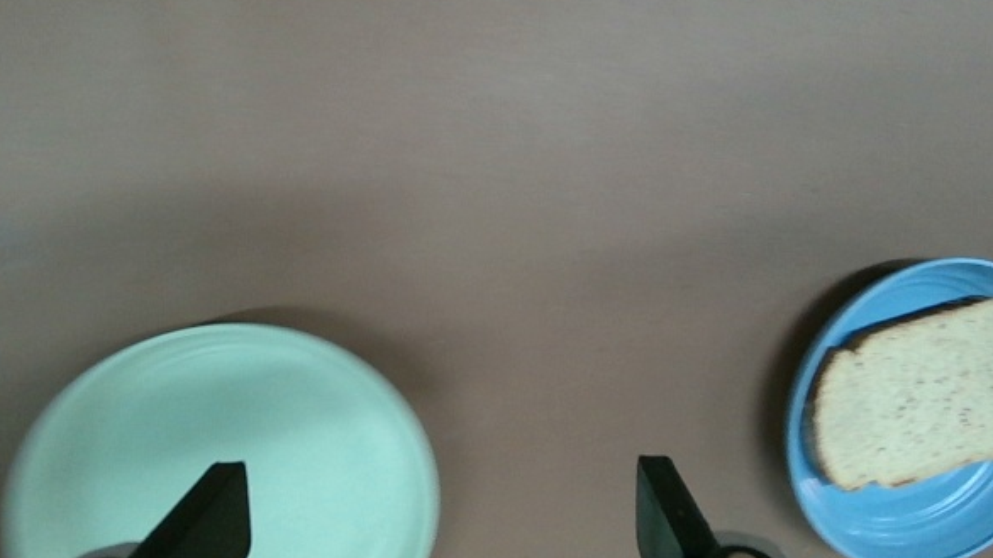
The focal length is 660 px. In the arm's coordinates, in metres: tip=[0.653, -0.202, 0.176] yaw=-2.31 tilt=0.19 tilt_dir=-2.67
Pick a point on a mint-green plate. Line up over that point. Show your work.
Mint-green plate: pixel (280, 440)
Where the gripper would land: (406, 289)
Error right in the image ≈ -0.068 m
Error up in the image ≈ -0.074 m
Image right, in the arm's axes = (cos(yaw), sin(yaw)) = (cos(-2.31), sin(-2.31)) = (-0.674, -0.739)
Image up, in the arm's axes = (-sin(yaw), cos(yaw)) = (0.739, -0.674)
Move = error right × image right + error up × image up = -0.068 × (-0.674, -0.739) + (-0.074) × (0.739, -0.674) = (-0.009, 0.100) m
New position = tip + move = (0.653, -0.202) + (-0.009, 0.100) = (0.644, -0.102) m
Distance to move = √((-0.009)² + 0.100²) = 0.100 m
Lined up before moving (within 0.02 m)? 0.100 ≥ 0.02, so no
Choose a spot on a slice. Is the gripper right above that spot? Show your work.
Slice: pixel (915, 397)
Where the gripper would land: (406, 289)
Error right in the image ≈ 0.306 m
Error up in the image ≈ -0.082 m
Image right, in the arm's axes = (cos(yaw), sin(yaw)) = (cos(-2.31), sin(-2.31)) = (-0.674, -0.739)
Image up, in the arm's axes = (-sin(yaw), cos(yaw)) = (0.739, -0.674)
Move = error right × image right + error up × image up = 0.306 × (-0.674, -0.739) + (-0.082) × (0.739, -0.674) = (-0.267, -0.171) m
New position = tip + move = (0.653, -0.202) + (-0.267, -0.171) = (0.386, -0.373) m
Distance to move = √((-0.267)² + (-0.171)²) = 0.317 m
Lined up (within 0.02 m)? 0.317 ≥ 0.02, so no
